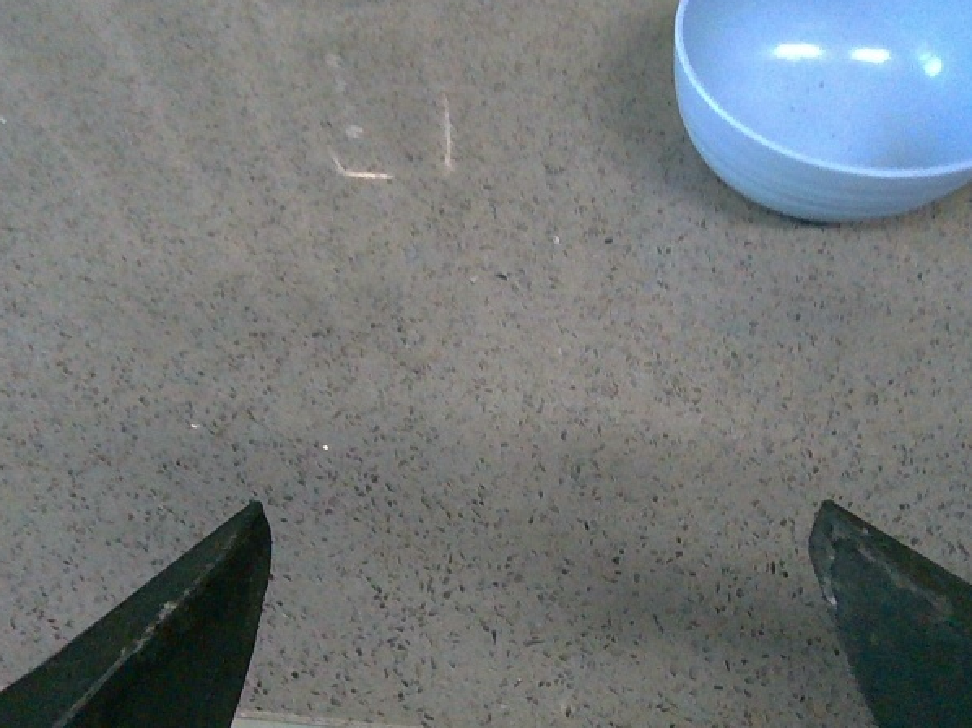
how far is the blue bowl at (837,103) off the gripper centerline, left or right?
right by 15.2 centimeters
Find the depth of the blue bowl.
28.4 centimeters
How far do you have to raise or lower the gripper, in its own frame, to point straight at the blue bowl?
up by 3.6 centimeters
